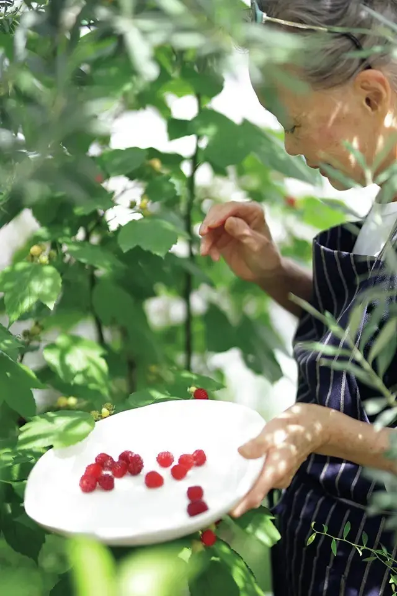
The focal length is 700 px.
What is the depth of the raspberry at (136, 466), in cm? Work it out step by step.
Endpoints: (135, 454), (135, 475)
Real size ≈ 3.1 cm
Size in pixels = 475 - 454 = 21 px
Distance from the camera = focal length × real size / size in pixels = 700 × 3.1 / 21 = 103.3 cm
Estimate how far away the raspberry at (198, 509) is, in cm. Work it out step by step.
Endpoints: (187, 511), (207, 504)
Real size ≈ 2.6 cm
Size in pixels = √((207 - 187)² + (511 - 504)²) = 21 px
Distance from the camera = focal length × real size / size in pixels = 700 × 2.6 / 21 = 86.7 cm
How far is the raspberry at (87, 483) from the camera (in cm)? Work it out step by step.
Endpoints: (87, 474), (87, 493)
Real size ≈ 2.6 cm
Size in pixels = 493 - 474 = 19 px
Distance from the camera = focal length × real size / size in pixels = 700 × 2.6 / 19 = 95.8 cm
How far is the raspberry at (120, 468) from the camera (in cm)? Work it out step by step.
Endpoints: (119, 460), (119, 478)
Real size ≈ 2.5 cm
Size in pixels = 478 - 460 = 18 px
Distance from the camera = focal length × real size / size in pixels = 700 × 2.5 / 18 = 97.2 cm
